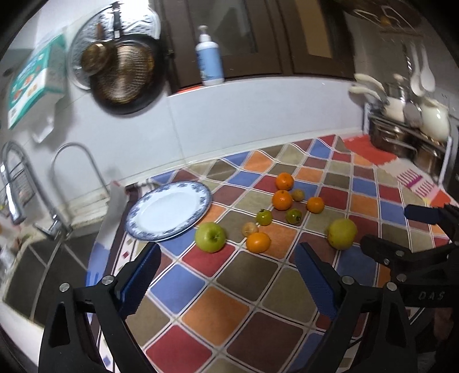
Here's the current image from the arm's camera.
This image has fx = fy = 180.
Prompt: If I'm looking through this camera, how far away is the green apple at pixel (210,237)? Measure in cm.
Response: Around 26.3 cm

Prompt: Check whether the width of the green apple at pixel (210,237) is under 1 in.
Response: No

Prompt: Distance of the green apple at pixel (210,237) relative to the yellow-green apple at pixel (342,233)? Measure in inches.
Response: Around 7.9 in

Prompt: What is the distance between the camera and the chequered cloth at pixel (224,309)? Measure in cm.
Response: Around 19.6 cm

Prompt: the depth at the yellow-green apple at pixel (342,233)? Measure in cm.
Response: Around 21.3 cm

